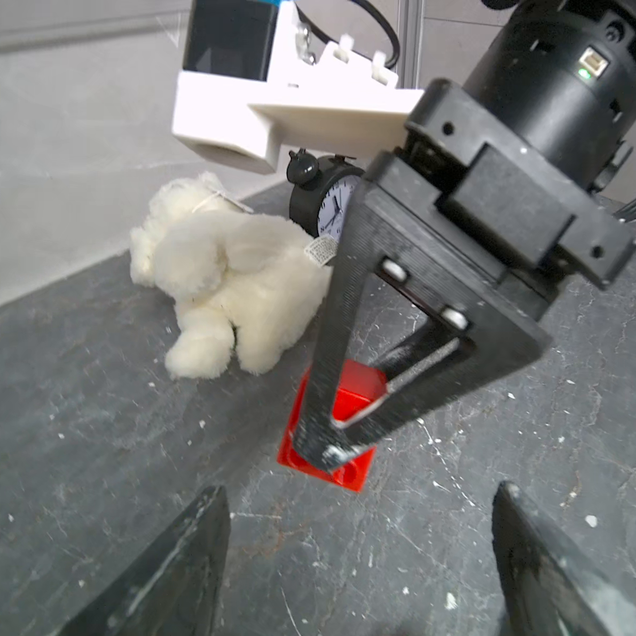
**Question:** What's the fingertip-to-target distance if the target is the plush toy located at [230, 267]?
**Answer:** Something like 23.1cm.

